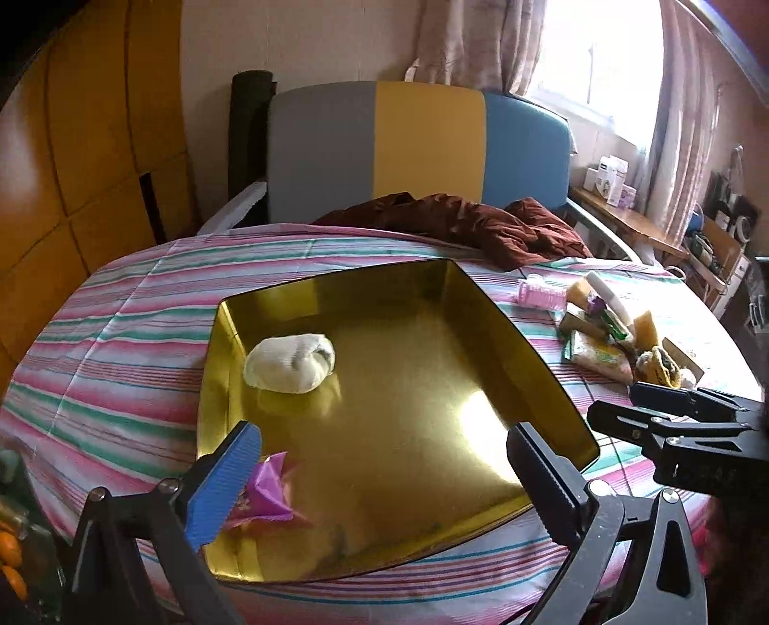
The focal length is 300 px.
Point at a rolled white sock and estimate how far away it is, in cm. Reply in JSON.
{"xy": [289, 363], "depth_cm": 24.2}
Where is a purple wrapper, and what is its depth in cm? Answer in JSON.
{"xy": [269, 495], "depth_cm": 16.4}
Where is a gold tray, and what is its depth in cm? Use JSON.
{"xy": [513, 368], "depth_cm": 27.0}
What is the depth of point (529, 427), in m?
0.10
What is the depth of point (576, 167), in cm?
107.7
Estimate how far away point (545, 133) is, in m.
0.78
